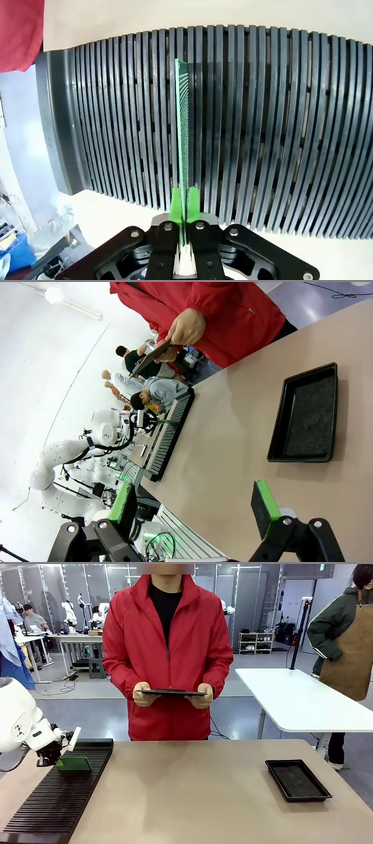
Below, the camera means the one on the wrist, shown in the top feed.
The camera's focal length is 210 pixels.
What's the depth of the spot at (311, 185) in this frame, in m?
around 0.156 m
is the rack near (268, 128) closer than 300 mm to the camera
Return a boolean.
true
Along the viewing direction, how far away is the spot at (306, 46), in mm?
around 125 mm
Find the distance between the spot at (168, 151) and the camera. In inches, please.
around 7.6 in
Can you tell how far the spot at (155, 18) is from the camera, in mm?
around 177 mm
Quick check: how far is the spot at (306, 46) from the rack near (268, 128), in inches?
around 2.8 in
